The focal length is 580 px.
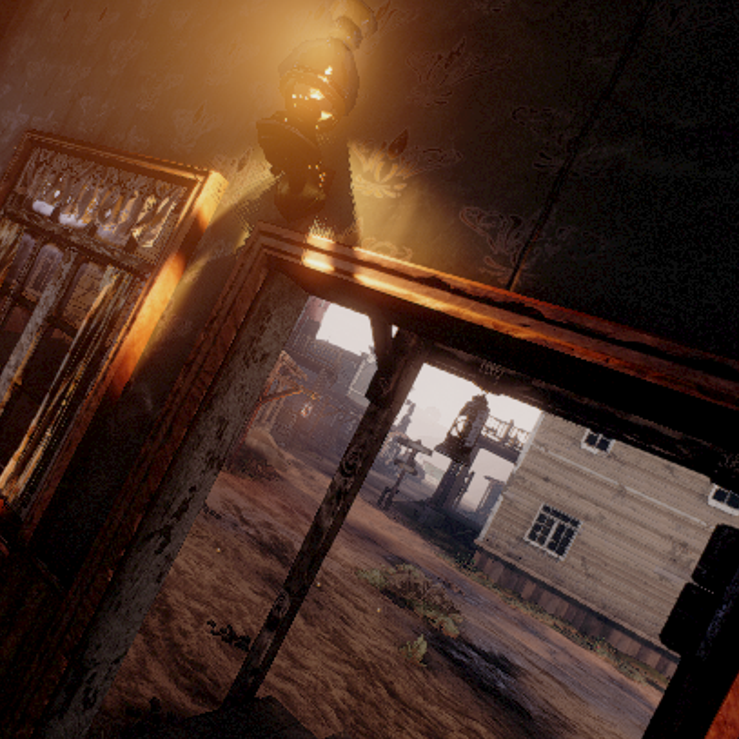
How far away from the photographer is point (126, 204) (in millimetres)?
2403

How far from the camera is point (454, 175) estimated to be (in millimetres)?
1829

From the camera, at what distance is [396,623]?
10235 mm

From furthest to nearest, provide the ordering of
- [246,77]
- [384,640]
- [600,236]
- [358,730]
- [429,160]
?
1. [384,640]
2. [358,730]
3. [246,77]
4. [429,160]
5. [600,236]

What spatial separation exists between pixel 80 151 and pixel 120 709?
4114mm

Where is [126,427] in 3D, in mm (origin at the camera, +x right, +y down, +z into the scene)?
(-930, 224, 2102)

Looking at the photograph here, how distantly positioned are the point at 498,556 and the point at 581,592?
2794mm

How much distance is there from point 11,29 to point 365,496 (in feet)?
80.0

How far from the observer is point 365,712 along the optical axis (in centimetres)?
643

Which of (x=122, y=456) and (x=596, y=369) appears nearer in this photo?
(x=596, y=369)

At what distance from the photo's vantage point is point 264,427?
952 inches

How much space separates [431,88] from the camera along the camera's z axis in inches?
77.4

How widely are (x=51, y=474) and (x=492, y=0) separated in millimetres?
2258

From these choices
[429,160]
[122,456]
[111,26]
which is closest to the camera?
[429,160]

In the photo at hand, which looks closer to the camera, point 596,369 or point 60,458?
point 596,369

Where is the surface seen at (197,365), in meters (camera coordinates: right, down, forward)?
(-0.60, -0.01, 1.92)

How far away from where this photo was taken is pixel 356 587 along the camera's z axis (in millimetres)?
11305

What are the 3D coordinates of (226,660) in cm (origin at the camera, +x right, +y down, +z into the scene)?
(-151, 303, 585)

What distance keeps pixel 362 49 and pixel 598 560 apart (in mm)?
21382

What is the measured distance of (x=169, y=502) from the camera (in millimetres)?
1966

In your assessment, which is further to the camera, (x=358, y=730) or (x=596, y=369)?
(x=358, y=730)

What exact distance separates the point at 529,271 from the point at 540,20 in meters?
0.83

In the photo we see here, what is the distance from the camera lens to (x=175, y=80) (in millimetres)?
2610
